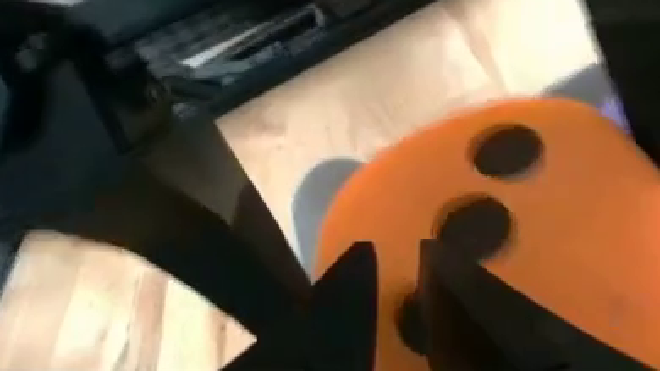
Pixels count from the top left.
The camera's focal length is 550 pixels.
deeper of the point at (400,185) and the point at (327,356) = The point at (400,185)
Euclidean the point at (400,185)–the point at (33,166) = 0.074 meters
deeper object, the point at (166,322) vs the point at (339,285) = The point at (166,322)
